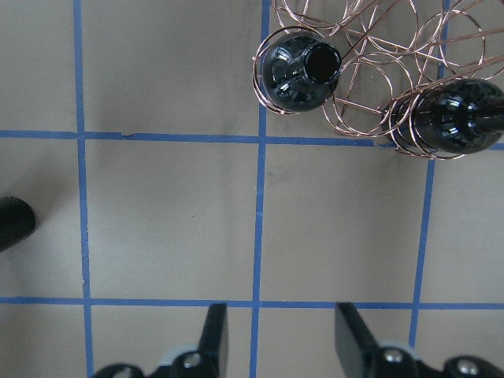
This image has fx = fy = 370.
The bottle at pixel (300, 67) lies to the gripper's right.
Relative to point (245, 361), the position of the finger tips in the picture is higher.
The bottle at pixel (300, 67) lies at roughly 24.7 centimetres from the camera.
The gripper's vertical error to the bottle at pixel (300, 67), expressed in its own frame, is 12.9 centimetres up.
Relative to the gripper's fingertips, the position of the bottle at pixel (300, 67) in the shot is higher.
